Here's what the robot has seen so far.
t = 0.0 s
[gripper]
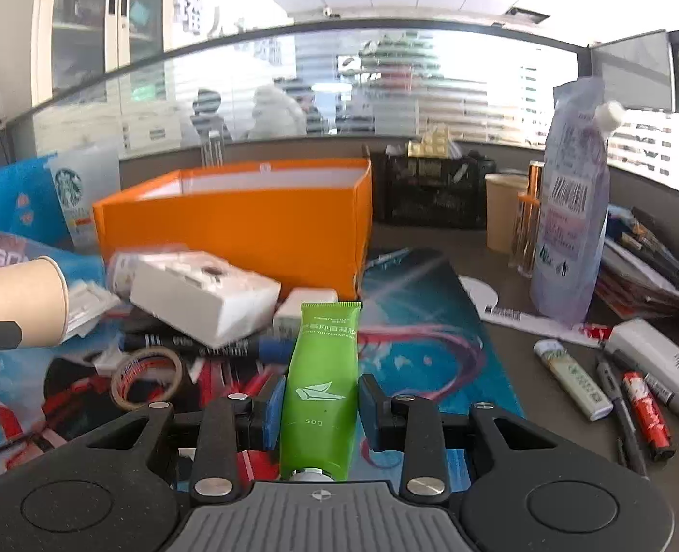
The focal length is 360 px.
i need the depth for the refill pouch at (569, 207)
about 252 mm
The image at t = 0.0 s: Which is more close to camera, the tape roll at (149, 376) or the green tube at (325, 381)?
the green tube
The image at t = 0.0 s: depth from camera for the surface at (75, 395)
about 203 mm
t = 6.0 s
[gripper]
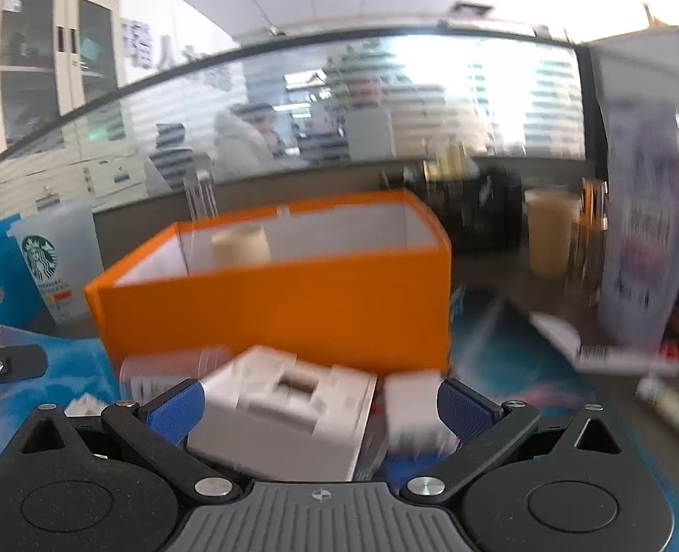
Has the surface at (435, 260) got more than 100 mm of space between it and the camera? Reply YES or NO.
YES
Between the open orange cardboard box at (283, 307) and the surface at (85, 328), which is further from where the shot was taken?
the surface at (85, 328)
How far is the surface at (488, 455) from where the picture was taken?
about 63 mm
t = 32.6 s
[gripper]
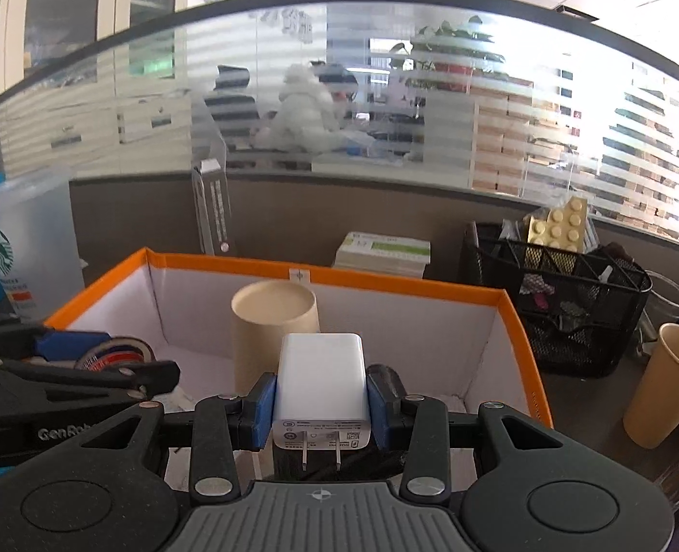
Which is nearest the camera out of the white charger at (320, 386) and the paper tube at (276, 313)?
the white charger
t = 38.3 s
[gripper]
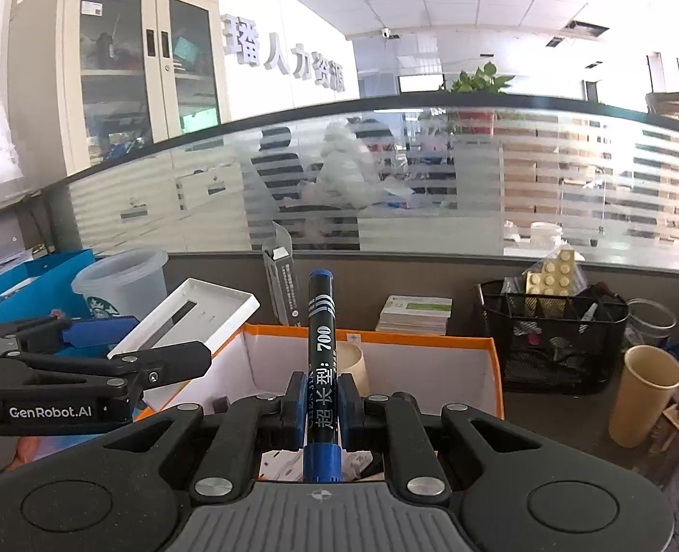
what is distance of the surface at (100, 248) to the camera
about 737 mm
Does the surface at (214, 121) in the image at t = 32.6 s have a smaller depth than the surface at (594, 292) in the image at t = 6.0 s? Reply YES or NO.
NO
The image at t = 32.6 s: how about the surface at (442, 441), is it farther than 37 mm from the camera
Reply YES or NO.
YES
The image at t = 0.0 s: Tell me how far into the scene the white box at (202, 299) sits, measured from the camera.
about 216 mm
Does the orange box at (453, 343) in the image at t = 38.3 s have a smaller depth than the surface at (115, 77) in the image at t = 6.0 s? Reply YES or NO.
YES
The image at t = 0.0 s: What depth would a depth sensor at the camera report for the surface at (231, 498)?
about 51 mm
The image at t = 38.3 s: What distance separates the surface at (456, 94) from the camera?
about 398 mm
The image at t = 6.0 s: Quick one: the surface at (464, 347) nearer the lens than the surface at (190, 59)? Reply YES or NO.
YES
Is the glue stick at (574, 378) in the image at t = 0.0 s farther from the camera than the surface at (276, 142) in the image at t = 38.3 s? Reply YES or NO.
NO
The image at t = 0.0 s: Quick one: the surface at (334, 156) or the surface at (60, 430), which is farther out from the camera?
the surface at (334, 156)
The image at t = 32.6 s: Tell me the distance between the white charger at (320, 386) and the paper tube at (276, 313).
about 96 mm
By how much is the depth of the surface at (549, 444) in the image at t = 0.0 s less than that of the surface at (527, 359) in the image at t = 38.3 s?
320 mm
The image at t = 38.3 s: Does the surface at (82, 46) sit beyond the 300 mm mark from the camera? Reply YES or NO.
YES
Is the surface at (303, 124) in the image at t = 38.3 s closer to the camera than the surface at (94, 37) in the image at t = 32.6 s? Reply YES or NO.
YES
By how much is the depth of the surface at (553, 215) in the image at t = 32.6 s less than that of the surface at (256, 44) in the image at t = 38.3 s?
1862 mm
